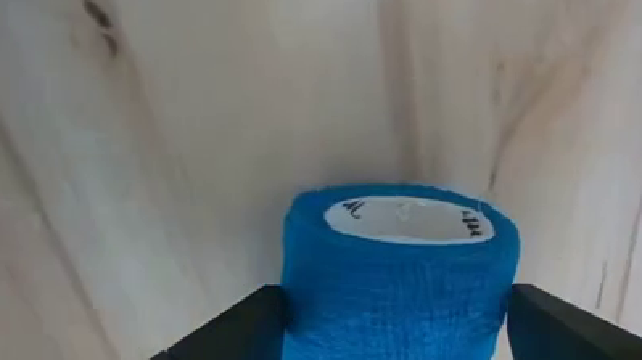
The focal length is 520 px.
From the spot at (182, 26), how far is the spot at (258, 100)? (Unit: centimeters) Number only. -> 2.1
Judging from the image, how far is the blue roll at pixel (396, 317) from the spot at (563, 323)? (Unit: centimeters) Number only. -> 2.8
How far is the spot at (182, 26) from where the picture was taken? (Unit: centimeters) Number only. -> 10.4
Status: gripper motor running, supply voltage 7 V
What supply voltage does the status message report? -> 7 V
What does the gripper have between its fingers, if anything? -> It seems to have a blue, rounded object with a white oval on its top between its fingers.
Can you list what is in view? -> A blue object with a white oval on top, two dark gripper fingers and a pale wooden surface.
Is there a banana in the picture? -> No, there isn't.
Work out how far the spot at (214, 94) is from the spot at (454, 230). (Unit: centimeters) Number only. -> 5.7
